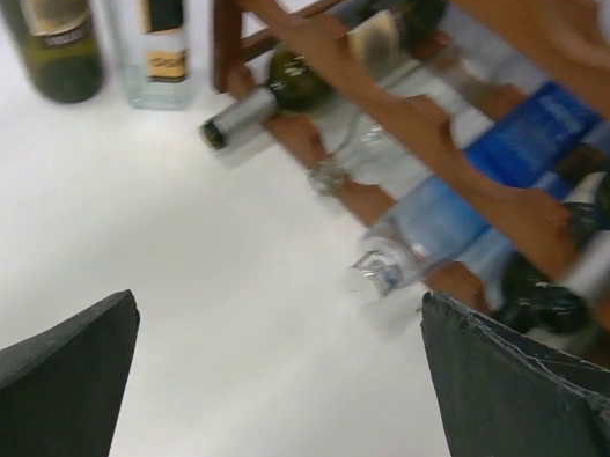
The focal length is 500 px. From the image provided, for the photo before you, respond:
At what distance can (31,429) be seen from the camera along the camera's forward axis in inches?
3.30

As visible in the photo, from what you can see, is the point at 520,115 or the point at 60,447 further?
the point at 520,115

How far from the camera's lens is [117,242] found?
41.3 cm

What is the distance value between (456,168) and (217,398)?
0.236 meters

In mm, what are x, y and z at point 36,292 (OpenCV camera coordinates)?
(-211, 50, 382)

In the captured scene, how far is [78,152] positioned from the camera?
1.473ft

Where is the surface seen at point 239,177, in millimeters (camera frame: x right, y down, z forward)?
(-61, -47, 462)

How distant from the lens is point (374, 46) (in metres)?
0.478

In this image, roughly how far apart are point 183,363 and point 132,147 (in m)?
0.209

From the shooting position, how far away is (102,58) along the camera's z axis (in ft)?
1.538

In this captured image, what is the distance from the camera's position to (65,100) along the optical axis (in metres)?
0.465

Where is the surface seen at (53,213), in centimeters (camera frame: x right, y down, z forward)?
(-21.4, -1.3, 41.6)

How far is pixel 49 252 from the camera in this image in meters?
0.399

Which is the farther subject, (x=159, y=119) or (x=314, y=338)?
(x=159, y=119)

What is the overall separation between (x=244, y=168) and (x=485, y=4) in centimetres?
26.5

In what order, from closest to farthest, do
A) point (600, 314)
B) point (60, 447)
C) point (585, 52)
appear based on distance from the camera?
1. point (60, 447)
2. point (585, 52)
3. point (600, 314)

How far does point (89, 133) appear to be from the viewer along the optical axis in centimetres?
46.0

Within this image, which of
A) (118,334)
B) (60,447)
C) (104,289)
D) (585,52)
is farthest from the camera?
(104,289)

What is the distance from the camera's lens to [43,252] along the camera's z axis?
398 mm

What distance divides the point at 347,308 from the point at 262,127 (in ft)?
0.649

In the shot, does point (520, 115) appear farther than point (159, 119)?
No

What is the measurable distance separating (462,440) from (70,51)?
43.6 cm

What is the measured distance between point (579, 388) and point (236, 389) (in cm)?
32.3
